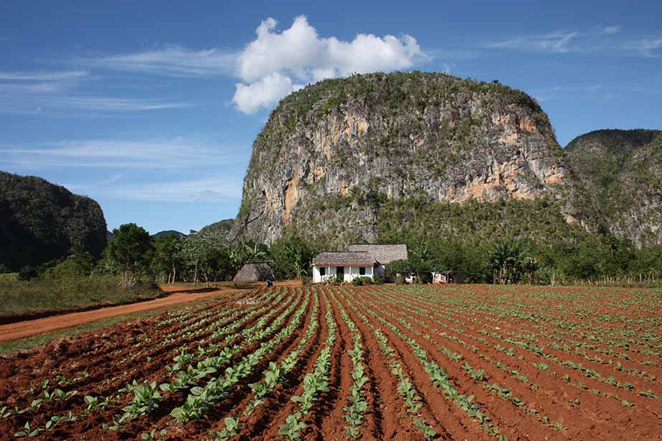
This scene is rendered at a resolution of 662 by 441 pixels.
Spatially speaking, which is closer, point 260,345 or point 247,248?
point 260,345

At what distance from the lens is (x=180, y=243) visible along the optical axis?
63402 millimetres

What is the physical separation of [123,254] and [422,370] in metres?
35.9

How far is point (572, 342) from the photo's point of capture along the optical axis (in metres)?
15.7

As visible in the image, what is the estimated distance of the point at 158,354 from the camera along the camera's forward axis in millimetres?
13088

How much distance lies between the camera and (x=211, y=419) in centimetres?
794

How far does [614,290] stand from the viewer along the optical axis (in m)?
40.5

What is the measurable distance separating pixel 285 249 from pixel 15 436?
6720 cm

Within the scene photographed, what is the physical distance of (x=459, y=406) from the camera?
29.7 ft

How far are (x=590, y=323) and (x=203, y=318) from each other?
17904mm

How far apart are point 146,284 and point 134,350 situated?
95.4 feet

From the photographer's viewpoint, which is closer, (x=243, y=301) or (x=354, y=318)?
(x=354, y=318)

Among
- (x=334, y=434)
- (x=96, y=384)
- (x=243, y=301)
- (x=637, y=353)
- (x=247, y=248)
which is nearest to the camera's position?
(x=334, y=434)

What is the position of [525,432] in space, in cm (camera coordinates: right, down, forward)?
(342, 372, 797)

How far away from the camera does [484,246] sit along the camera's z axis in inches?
3069

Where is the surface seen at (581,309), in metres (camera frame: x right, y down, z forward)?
(14.38, 5.16, 26.10)

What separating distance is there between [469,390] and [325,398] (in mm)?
3322

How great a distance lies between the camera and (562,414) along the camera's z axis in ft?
28.7

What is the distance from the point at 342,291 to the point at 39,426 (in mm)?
35731

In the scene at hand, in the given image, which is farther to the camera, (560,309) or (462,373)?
(560,309)

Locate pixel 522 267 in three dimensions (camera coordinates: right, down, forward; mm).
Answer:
(24076, 5955, 57176)

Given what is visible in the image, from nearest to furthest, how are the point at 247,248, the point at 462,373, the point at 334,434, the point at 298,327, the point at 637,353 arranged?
the point at 334,434 < the point at 462,373 < the point at 637,353 < the point at 298,327 < the point at 247,248

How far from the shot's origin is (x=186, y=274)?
68460mm
